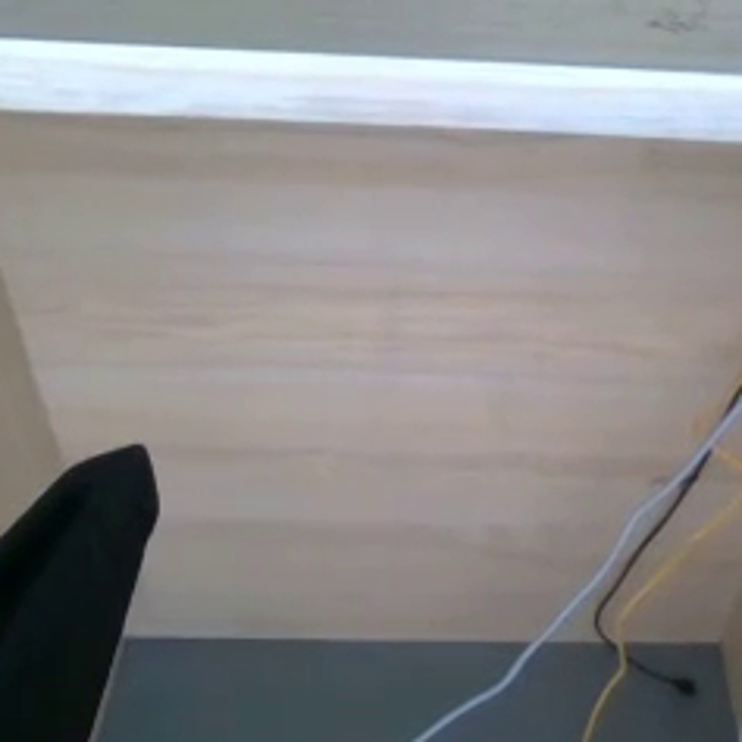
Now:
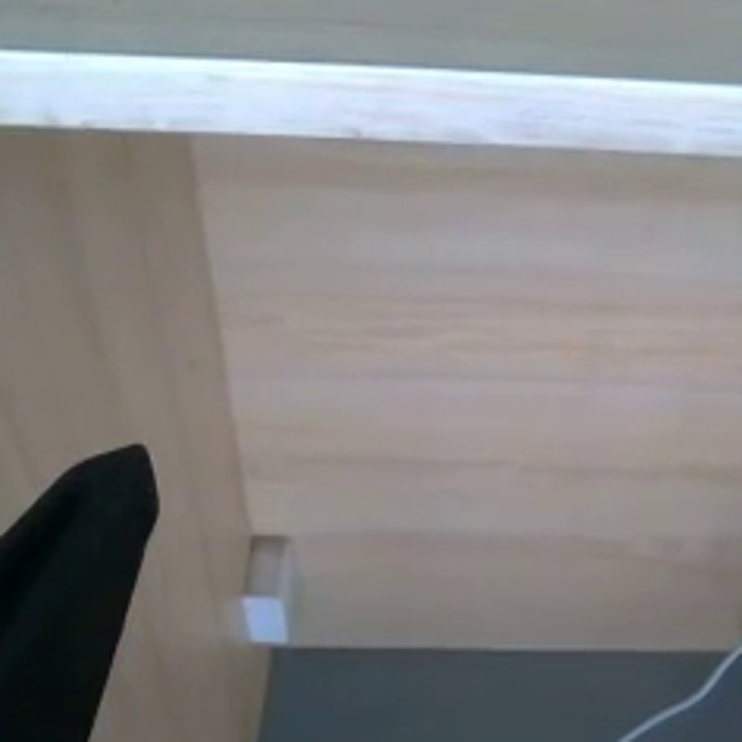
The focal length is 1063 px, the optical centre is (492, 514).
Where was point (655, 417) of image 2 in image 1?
[463, 405]
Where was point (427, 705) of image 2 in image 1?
[271, 694]
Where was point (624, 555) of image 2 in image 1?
[458, 545]
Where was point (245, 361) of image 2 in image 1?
[45, 347]
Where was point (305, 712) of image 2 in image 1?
[149, 699]
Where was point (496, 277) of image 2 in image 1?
[277, 262]
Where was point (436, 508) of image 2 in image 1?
[262, 496]
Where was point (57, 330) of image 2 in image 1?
out of view
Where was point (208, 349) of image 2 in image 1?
out of view
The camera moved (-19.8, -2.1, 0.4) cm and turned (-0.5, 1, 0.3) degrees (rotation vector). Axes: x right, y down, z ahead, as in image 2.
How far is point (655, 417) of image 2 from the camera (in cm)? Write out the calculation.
Same point in image 1: (463, 405)
Lens distortion: small
With the camera's turn undone = (463, 405) rotated by (0.5, -1, -0.3) degrees = (444, 396)
Disparity in x = 444 - 655 = -211 px
Pixels from centre = 444 - 492 = -48 px
Depth = (focal length * move right - pixels from centre * move ahead) / disparity = (1063 * (-19.8) - (-48) * 0.4) / (-211) = (-21047.4 - (-19.2)) / (-211) = -21028.2 / (-211) = 99.7 cm
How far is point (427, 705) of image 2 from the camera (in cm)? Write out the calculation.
Same point in image 1: (271, 694)
Lens distortion: small
With the camera's turn undone = (271, 694) rotated by (0.5, -1, -0.3) degrees = (253, 686)
Disparity in x = 253 - 427 = -174 px
Pixels from centre = 253 - 492 = -239 px
Depth = (focal length * move right - pixels from centre * move ahead) / disparity = (1063 * (-19.8) - (-239) * 0.4) / (-174) = (-21047.4 - (-95.6)) / (-174) = -20951.8 / (-174) = 120.4 cm
